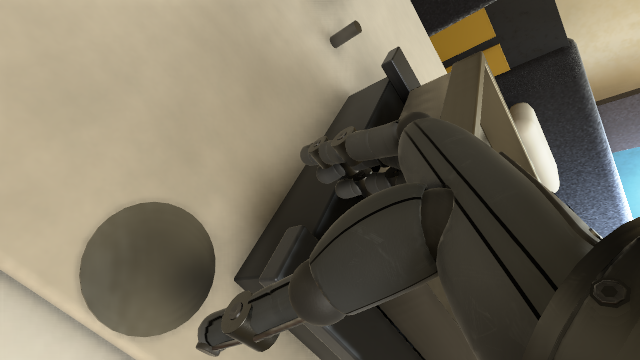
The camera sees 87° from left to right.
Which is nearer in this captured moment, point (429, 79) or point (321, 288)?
point (321, 288)

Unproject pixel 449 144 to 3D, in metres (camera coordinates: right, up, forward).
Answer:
(0.035, 0.010, 0.092)

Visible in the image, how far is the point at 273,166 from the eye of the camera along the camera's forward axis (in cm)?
30.6

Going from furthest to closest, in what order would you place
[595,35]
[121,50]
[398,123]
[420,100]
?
[595,35]
[420,100]
[121,50]
[398,123]

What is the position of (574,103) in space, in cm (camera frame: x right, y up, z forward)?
(152.6, 45.9, 204.3)

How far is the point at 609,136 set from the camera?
2220 millimetres

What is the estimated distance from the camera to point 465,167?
8.2cm

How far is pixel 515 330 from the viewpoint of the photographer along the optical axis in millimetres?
56

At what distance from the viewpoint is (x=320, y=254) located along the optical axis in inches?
3.52

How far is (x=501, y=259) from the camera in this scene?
6.1 centimetres

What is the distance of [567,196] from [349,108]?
2715mm

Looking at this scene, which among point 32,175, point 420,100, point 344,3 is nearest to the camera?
point 32,175

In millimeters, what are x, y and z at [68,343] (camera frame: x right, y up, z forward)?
(-135, -88, 183)

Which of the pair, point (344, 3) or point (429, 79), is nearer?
point (344, 3)

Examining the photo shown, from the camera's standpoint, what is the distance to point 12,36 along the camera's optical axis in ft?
0.608

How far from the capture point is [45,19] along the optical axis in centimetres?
19.9

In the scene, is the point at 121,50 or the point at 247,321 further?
the point at 121,50

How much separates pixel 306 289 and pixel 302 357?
21.9 centimetres

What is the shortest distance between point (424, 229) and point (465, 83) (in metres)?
0.261

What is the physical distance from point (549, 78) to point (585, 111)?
31.3cm

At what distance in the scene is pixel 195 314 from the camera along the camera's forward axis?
8.71 inches

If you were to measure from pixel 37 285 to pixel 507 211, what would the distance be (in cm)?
20.9

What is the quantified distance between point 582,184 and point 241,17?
278.3 centimetres
